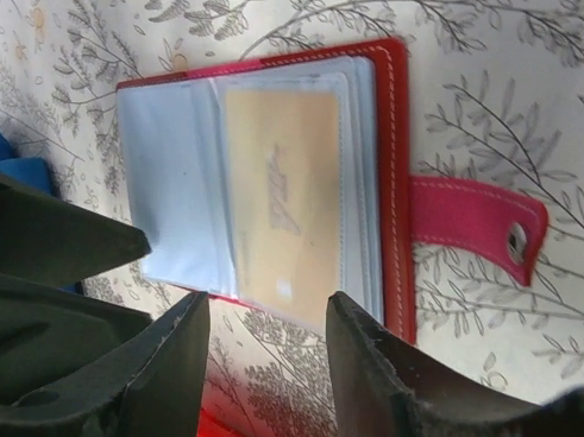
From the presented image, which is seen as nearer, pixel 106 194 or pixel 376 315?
pixel 376 315

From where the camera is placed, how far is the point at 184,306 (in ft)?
0.404

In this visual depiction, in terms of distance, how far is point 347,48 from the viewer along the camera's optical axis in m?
0.164

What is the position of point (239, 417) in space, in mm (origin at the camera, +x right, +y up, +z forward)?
(-27, -104, 263)

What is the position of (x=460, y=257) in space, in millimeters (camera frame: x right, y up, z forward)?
(51, -12, 158)

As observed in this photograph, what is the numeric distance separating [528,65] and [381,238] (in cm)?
6.5

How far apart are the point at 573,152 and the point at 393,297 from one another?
71 mm

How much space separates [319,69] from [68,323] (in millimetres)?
113

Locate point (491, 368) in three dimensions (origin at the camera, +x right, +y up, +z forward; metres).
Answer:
(0.062, -0.047, 0.161)

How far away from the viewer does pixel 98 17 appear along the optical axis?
0.259 meters

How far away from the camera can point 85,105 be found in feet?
0.952

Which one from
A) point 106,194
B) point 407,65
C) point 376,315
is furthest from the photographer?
point 106,194

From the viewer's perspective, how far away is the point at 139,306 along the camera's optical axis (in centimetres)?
30.7

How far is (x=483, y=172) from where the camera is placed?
0.148m

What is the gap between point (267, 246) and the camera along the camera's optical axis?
20.1 cm

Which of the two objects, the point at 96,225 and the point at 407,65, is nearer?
the point at 407,65

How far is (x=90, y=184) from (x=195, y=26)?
141mm

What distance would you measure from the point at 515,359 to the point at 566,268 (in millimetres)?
33

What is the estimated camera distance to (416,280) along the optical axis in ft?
0.562

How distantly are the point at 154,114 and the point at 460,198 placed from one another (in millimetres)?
138

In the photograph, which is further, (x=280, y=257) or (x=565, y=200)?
(x=280, y=257)

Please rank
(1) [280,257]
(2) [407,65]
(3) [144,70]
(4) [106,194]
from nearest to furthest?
(2) [407,65], (1) [280,257], (3) [144,70], (4) [106,194]

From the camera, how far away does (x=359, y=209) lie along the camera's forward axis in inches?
6.62
